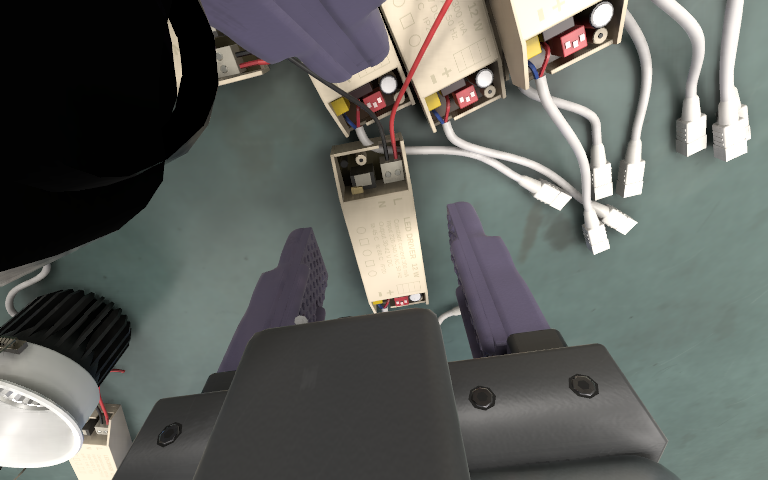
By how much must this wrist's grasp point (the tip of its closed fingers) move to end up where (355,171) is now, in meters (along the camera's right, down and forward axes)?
(-0.015, -0.036, 0.023)

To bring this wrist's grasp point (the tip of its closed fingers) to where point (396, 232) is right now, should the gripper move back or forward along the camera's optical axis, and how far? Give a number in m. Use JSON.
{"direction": "forward", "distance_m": 0.032}

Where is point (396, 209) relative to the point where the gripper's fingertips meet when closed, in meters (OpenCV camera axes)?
(0.007, -0.017, 0.024)

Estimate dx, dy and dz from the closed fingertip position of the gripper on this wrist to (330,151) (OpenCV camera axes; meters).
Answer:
(-0.029, -0.049, 0.033)

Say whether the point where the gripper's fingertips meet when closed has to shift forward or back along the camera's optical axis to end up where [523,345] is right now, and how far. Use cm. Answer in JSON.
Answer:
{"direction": "back", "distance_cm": 7.7}

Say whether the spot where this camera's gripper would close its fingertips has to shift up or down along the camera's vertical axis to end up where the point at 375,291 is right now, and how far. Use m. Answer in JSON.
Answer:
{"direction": "down", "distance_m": 0.030}

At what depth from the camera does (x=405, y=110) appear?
0.182 m

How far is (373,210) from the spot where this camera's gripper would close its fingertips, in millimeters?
29

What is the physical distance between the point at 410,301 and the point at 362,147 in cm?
11.0

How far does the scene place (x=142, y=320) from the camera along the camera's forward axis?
0.253m

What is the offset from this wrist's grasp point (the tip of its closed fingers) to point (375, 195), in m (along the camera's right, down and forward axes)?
(-0.004, -0.023, 0.020)

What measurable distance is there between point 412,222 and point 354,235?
32mm

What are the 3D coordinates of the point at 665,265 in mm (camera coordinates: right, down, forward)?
(193, 18, 242)

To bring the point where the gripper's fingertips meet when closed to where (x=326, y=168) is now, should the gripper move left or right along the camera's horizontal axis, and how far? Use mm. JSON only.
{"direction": "left", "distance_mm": 32}

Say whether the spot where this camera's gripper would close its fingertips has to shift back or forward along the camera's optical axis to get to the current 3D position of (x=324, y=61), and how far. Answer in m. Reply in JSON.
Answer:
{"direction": "back", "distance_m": 0.075}

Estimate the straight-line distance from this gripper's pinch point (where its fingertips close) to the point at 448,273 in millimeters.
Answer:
95

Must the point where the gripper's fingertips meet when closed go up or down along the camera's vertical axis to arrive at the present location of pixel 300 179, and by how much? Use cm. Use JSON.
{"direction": "up", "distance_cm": 3.5}

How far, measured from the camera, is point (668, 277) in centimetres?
24.8

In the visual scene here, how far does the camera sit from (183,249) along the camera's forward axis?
0.222 metres

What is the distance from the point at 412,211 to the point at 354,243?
0.119 feet
